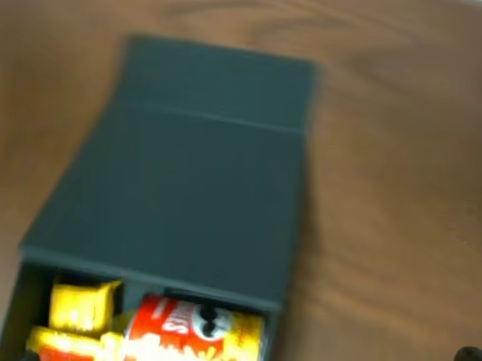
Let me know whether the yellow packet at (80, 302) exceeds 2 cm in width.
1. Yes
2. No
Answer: 1.
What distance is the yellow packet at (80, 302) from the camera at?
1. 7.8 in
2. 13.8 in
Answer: 2.
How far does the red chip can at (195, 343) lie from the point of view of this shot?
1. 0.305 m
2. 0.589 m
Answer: 1.
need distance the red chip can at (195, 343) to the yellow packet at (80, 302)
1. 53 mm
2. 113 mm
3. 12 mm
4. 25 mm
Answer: 2.
